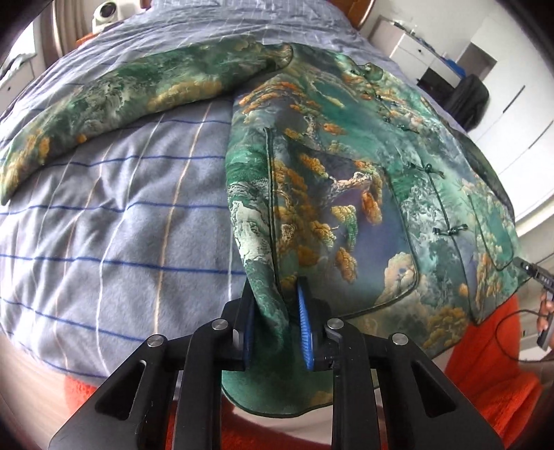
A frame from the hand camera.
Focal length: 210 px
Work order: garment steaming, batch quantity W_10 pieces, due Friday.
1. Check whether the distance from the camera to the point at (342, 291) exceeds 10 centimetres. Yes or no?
Yes.
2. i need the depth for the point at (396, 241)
~16.8 centimetres.
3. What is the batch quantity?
The batch quantity is W_10 pieces.
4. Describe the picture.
A black two-fingered gripper reaches toward a green garment with golden floral designs and dark trim, spread on a bed with a dark blue-grey cover, with red-orange material below and white furniture in the background.
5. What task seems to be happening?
A gripper seems to be handling a garment laid out on a bed, perhaps to fold or straighten it.
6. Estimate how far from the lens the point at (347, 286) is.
~13.9 centimetres.
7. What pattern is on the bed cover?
It has crossing lines that form a check pattern.
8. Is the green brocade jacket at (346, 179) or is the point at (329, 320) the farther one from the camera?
The green brocade jacket at (346, 179).
